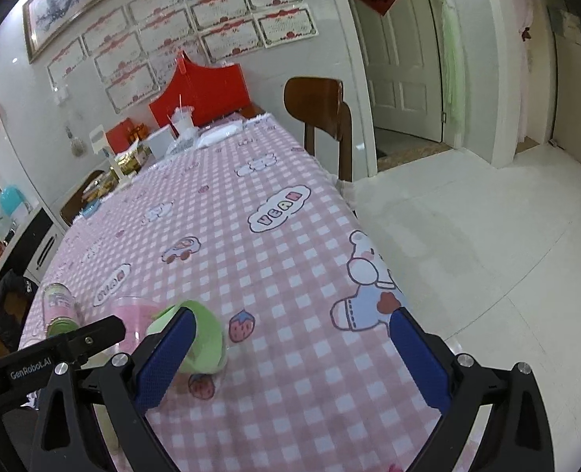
Operator: In this picture, how far from the camera is the green cup located at (204, 339)? (Use 'not visible' if it's out of view.)
Robot: The green cup located at (204, 339) sits 17 centimetres from the camera.
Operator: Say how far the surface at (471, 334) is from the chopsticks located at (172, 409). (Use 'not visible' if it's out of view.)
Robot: not visible
